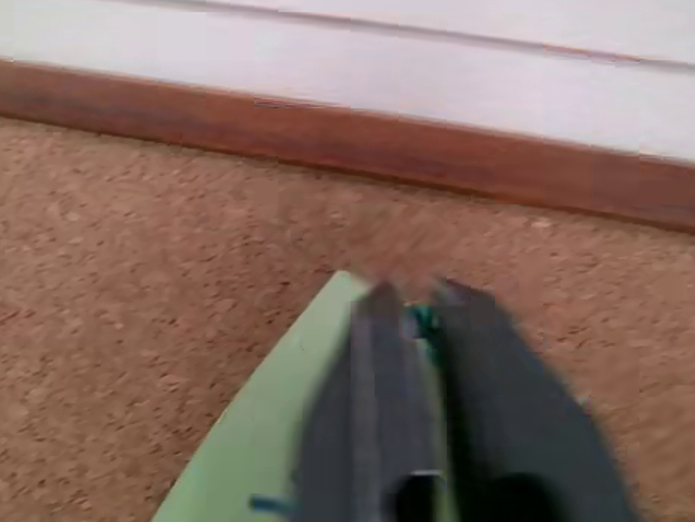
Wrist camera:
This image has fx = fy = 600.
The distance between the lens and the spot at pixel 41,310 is 12.1 centimeters.
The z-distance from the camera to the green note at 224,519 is 9.6 centimeters.
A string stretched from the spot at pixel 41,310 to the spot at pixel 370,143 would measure 7.9 centimeters.
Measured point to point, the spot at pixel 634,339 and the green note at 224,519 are 8.0 centimeters apart.
